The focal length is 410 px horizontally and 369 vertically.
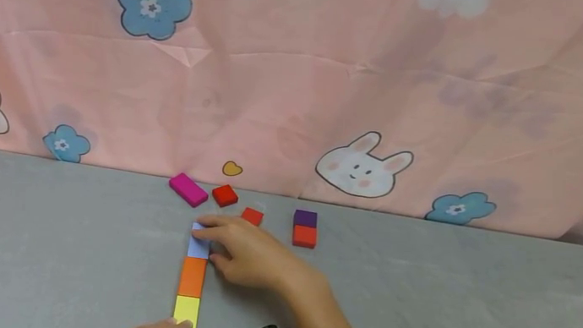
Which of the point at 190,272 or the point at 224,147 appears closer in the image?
the point at 190,272

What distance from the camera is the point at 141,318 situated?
45.4 cm

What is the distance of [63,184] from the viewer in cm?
56.2

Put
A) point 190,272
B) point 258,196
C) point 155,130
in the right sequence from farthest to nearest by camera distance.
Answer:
point 258,196, point 155,130, point 190,272

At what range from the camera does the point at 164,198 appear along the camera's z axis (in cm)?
59.3

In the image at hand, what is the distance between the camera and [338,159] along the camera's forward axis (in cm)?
61.9

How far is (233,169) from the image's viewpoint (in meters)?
0.63

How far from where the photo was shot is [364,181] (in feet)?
2.12

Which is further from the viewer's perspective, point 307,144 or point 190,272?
point 307,144

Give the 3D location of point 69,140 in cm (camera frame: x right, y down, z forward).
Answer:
(-33.9, -4.6, 58.2)

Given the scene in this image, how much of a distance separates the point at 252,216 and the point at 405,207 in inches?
9.43

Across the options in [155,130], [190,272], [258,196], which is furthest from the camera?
[258,196]

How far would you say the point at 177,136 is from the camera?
584 mm

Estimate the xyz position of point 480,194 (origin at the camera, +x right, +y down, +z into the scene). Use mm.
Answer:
(260, 52, 663)

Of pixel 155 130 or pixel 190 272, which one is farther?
pixel 155 130

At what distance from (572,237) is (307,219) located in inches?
16.11

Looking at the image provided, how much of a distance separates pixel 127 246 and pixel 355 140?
34.9cm

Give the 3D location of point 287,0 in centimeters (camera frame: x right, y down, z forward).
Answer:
(-0.8, -19.2, 47.1)

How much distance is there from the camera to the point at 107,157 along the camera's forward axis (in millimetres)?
604

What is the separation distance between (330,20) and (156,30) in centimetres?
19.7

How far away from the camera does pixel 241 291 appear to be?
0.51 m

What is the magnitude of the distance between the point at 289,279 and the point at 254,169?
0.765 feet

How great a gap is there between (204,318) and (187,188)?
0.22 metres
